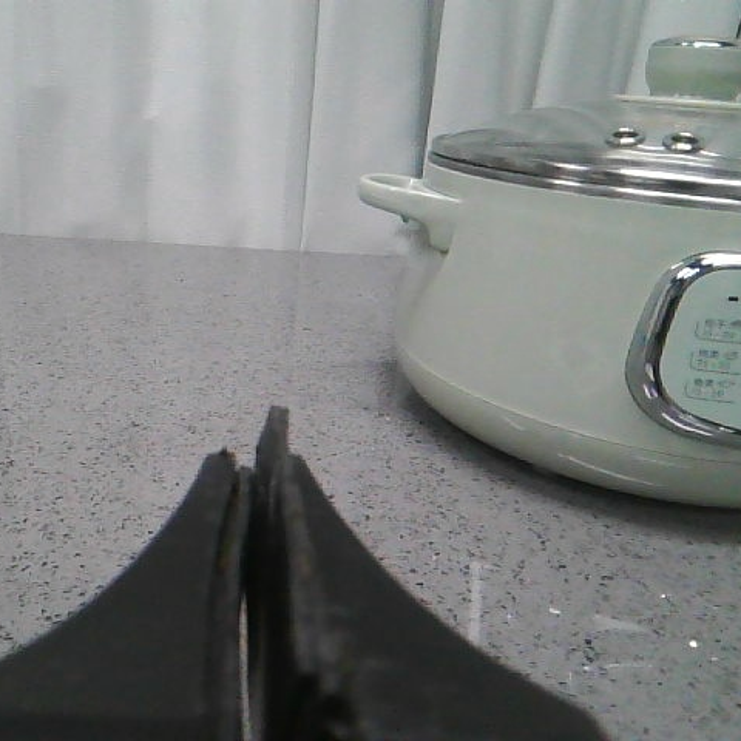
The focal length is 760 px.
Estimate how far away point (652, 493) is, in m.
0.312
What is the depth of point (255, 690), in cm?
9.8
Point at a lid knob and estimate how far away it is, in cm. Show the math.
Location: (687, 65)
Edge pixels: (697, 96), (702, 38)
Size in the image = sqrt((702 - 697)^2 + (96 - 38)^2) = 58 px
Actual size: about 2.6 cm
Distance = focal length * actual size / size in the image = 760 * 2.6 / 58 = 34.1 cm
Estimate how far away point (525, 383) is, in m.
0.320
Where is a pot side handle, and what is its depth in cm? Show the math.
Location: (406, 196)
Edge pixels: (360, 179), (454, 228)
Size in the image = sqrt((454 - 360)^2 + (228 - 179)^2) = 106 px
Actual size: about 5.3 cm
Distance = focal length * actual size / size in the image = 760 * 5.3 / 106 = 38.0 cm
